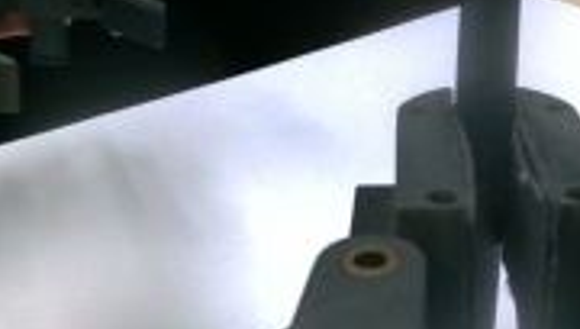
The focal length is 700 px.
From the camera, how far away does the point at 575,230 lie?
7.2 cm

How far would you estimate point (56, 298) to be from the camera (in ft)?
1.20

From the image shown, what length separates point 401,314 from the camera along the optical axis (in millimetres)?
61

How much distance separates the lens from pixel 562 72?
445 millimetres

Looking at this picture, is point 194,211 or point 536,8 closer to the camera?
point 194,211

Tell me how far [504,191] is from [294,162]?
0.33 m

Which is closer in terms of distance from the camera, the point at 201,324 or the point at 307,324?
the point at 307,324

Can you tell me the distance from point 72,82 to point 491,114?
96.4cm

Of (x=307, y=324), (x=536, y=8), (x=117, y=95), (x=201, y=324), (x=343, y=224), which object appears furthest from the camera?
(x=117, y=95)

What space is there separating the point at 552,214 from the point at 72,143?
47.4cm

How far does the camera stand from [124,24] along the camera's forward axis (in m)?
0.39

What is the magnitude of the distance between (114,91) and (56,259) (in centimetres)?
66.5

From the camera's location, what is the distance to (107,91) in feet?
3.37

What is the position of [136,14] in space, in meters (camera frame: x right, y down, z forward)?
(-0.078, -0.080, 0.383)

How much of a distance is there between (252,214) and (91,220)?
95 millimetres

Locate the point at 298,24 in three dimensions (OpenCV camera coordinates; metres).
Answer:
(0.016, -0.230, 1.151)

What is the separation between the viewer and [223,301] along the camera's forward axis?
334 mm

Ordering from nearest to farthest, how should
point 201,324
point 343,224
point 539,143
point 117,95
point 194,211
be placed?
point 539,143 → point 201,324 → point 343,224 → point 194,211 → point 117,95

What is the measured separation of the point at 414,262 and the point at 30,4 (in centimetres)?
35.6

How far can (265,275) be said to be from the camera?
1.123ft

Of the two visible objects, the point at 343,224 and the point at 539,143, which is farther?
the point at 343,224

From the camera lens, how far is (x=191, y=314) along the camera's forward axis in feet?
1.09

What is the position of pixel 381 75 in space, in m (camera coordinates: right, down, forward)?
(0.066, -0.064, 0.497)
